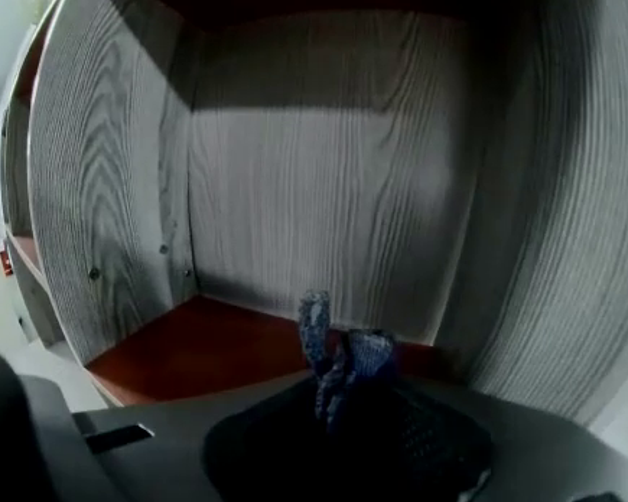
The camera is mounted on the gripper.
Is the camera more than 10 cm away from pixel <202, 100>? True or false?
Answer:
True.
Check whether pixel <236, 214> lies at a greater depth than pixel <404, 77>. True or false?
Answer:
True.
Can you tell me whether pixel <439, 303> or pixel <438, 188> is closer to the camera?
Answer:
Pixel <438, 188>.
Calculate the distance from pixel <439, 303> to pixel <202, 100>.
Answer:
27.4 cm.
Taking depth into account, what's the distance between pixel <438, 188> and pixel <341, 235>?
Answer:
8.1 cm.
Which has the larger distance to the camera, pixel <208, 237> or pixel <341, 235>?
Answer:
Pixel <208, 237>.
